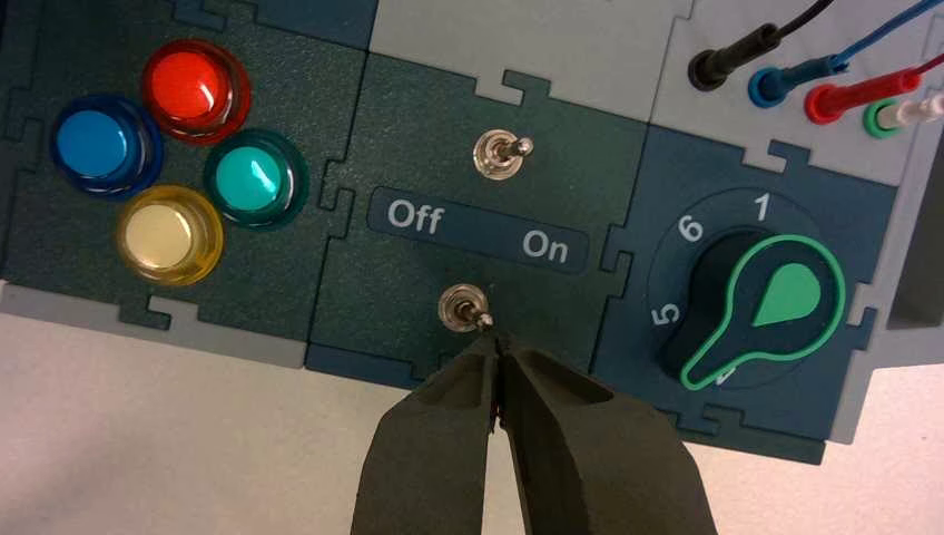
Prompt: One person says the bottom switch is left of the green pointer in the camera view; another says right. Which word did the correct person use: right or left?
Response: left

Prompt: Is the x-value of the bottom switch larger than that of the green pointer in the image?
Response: no

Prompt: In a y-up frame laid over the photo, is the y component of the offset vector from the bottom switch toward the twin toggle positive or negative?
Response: positive

